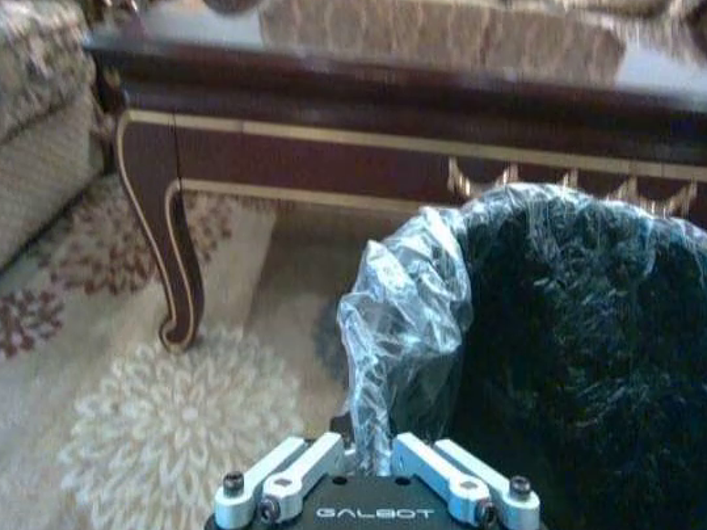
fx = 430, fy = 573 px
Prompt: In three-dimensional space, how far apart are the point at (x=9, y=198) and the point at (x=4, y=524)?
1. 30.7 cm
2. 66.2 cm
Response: 2. 66.2 cm

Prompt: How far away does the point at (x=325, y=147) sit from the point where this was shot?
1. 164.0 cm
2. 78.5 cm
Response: 2. 78.5 cm

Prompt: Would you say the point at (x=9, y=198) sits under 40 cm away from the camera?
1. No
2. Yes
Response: 1. No

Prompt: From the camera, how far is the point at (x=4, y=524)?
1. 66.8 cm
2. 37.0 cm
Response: 1. 66.8 cm

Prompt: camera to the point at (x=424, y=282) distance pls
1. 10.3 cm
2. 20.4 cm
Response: 2. 20.4 cm

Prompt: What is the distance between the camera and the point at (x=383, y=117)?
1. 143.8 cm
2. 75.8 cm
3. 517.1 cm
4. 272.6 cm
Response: 2. 75.8 cm

